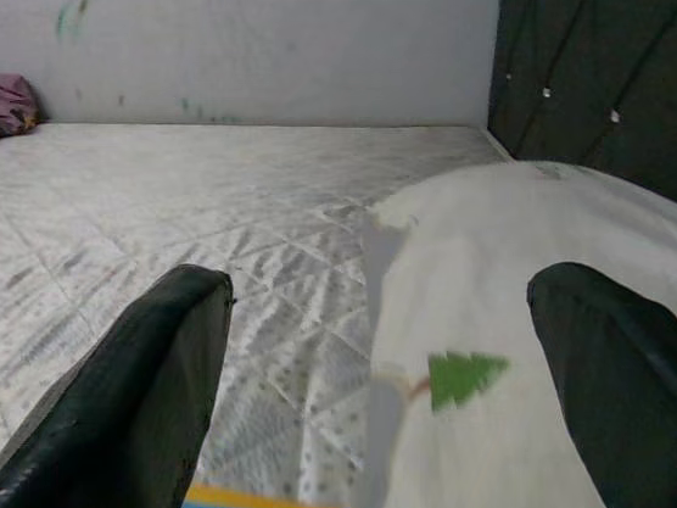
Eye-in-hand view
Where along the depth axis is the spot at <515, 137>, counting from the camera? Round it. Tell me briefly.
Answer:
Roughly 104 centimeters.
How far is the spot at <291, 225> away from the spot at <140, 244>? Round it. Tell me briefly.
Answer:
About 22 centimeters apart.
Is the separation between the spot at <404, 207> and the camera under 100 centimeters? Answer yes or no.
Answer:
Yes
Hey, which is nearer the camera, the spot at <270, 423> or the spot at <291, 225>? Answer in a sentence.
Answer:
The spot at <270, 423> is the nearer one.
i need the depth for the spot at <140, 244>
Round it. Tell me briefly.
Answer:
Somewhere near 72 centimeters.
Estimate the distance from the camera to the spot at <258, 174>. Round it. Tell me briefly.
Answer:
Approximately 100 centimeters.
